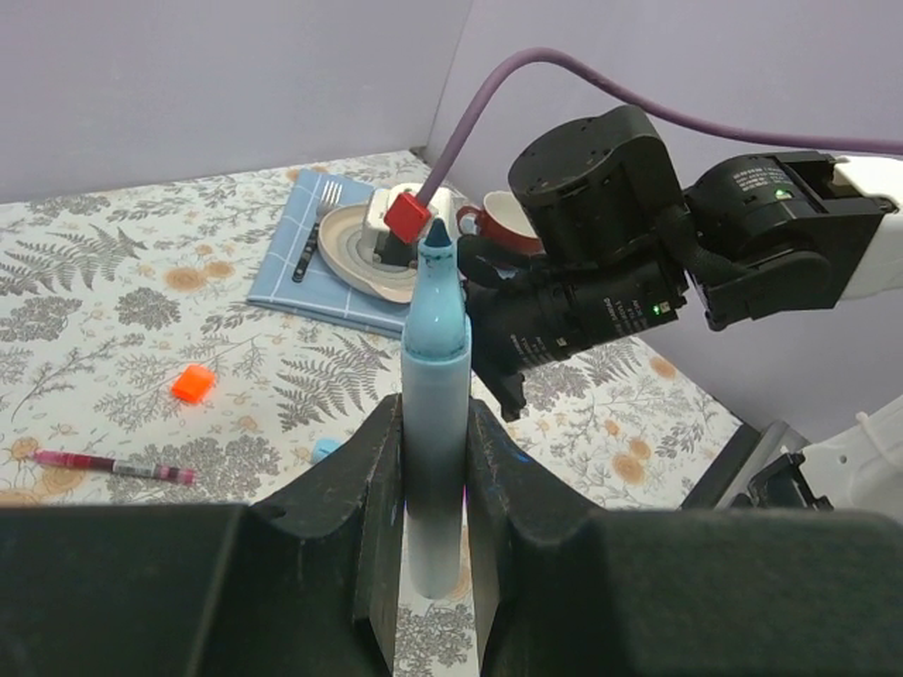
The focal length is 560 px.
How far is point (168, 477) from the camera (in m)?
0.435
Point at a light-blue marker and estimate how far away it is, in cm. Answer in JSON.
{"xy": [438, 325], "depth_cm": 10.5}
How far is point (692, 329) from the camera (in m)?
0.803
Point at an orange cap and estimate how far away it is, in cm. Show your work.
Position in the image: (195, 380)
Edge pixels: (182, 399), (205, 368)
Size in pixels = sqrt((205 - 182)**2 + (399 - 368)**2) = 39 px
Real size ~ 3.4 cm
Depth = focal length * real size / size in pixels = 560 * 3.4 / 39 = 48.8 cm
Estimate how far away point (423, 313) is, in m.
0.106
